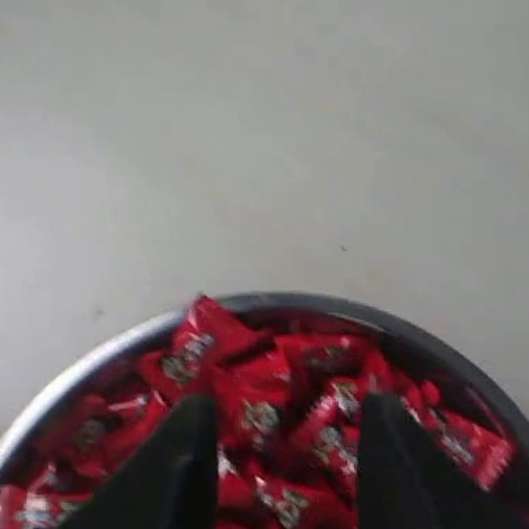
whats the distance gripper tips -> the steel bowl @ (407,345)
0.163 m
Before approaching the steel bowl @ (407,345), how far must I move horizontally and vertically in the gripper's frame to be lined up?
right 0.049 m, down 0.056 m
